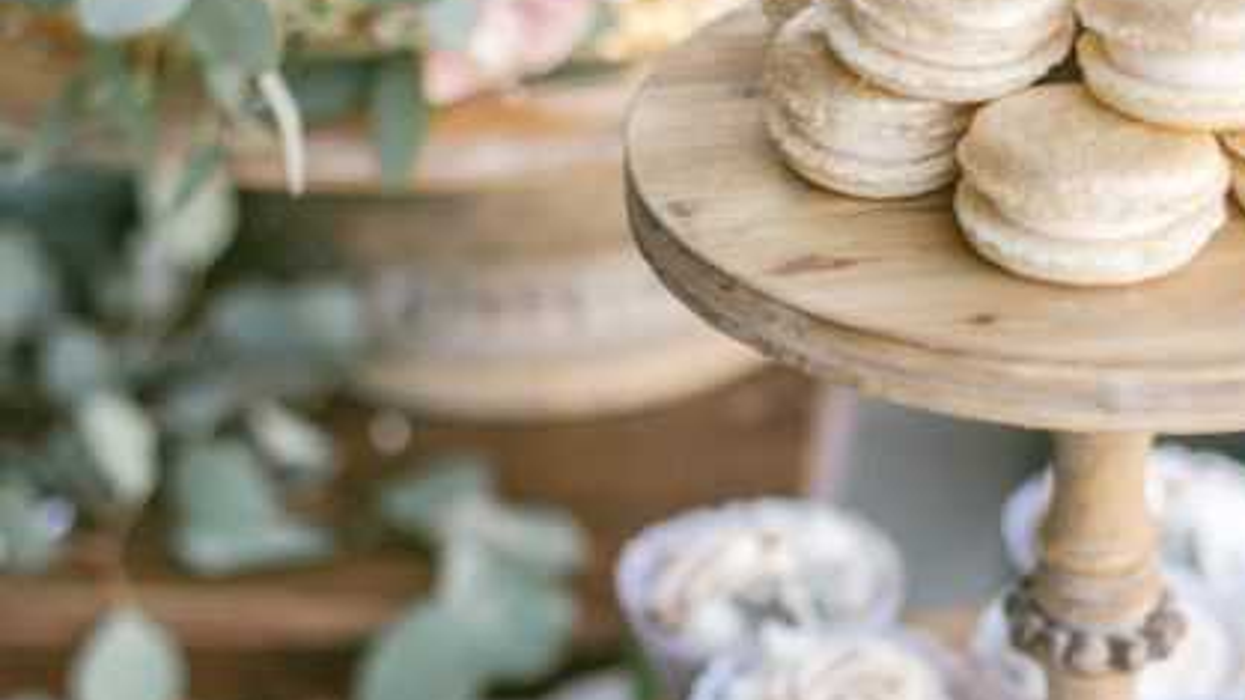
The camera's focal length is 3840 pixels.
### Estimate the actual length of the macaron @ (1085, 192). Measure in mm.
That's around 51 mm.

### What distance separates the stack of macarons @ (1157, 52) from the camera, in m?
Roughly 0.739 m.

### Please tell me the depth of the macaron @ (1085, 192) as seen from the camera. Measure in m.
Roughly 0.733 m from the viewpoint.

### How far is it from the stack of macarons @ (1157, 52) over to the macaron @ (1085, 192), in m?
I get 0.032 m.

